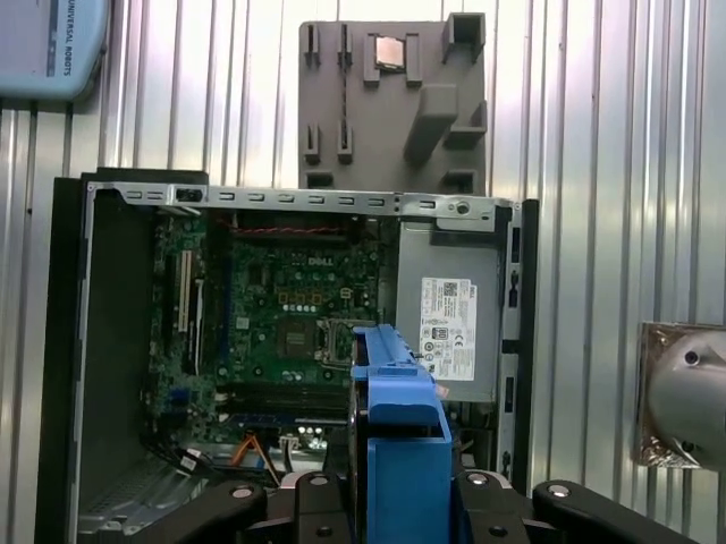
* **depth of the point at (24, 161) (inches):** 19.9
* **camera depth of the point at (633, 52) (inches):** 20.1
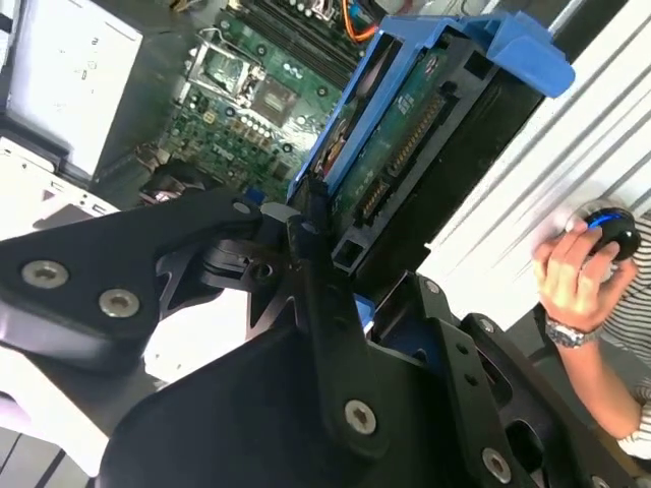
* **depth of the point at (27, 35) (inches):** 11.4
* **camera depth of the point at (284, 227) (inches):** 4.8
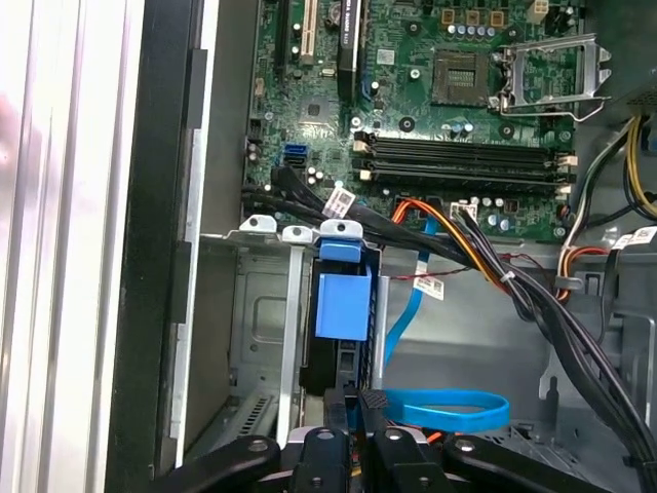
* **depth of the point at (432, 41) (inches):** 12.1
* **camera depth of the point at (619, 341) (inches):** 11.9
